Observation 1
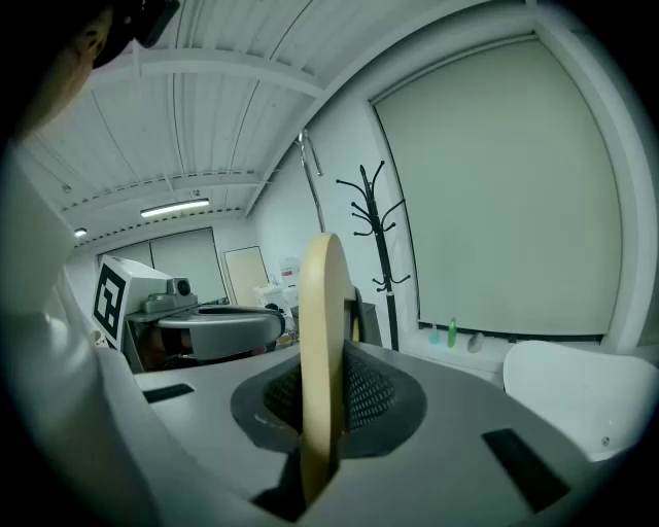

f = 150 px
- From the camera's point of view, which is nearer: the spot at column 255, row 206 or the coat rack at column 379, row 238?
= coat rack at column 379, row 238
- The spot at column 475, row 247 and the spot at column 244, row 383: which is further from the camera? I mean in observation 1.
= spot at column 475, row 247
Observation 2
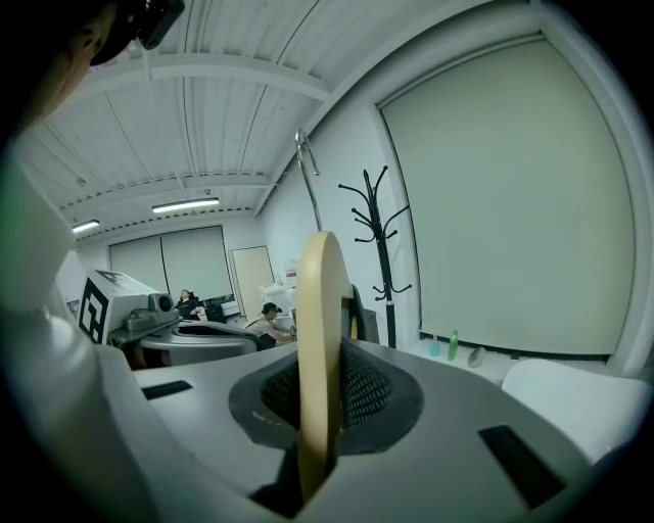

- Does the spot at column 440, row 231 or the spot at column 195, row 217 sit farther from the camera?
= spot at column 195, row 217
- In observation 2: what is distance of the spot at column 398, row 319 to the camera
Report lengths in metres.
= 1.2
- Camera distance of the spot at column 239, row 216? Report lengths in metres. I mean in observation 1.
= 3.9
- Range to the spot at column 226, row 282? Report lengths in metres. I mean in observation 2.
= 3.8
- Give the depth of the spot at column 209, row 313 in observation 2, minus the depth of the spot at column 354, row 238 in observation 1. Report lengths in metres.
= 1.9
